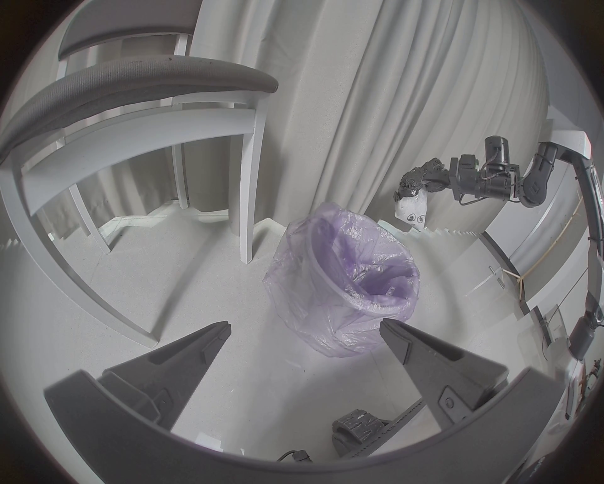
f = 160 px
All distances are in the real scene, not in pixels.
**Now find how far pixel (218, 371) is from pixel (245, 111). Answer in a sentence.**
In the real scene, pixel (245, 111) and pixel (218, 371) are separated by 47.4 centimetres, point to point.

**In this image, which is closer: pixel (184, 171) or pixel (218, 371)? Answer in a sentence.**
Between pixel (184, 171) and pixel (218, 371), the one more in the foreground is pixel (218, 371).

**Give the depth of pixel (204, 126) relative to the camera. Answer in a sentence.**
Seen from the camera, pixel (204, 126) lies at a depth of 15.6 centimetres.

**how about pixel (366, 275), is it farther than 20 centimetres from the camera
(yes/no)**
Yes

**How far off is pixel (344, 304) from whoever took this picture? Answer in a sentence.**
By my estimate, pixel (344, 304) is 20.0 centimetres from the camera.

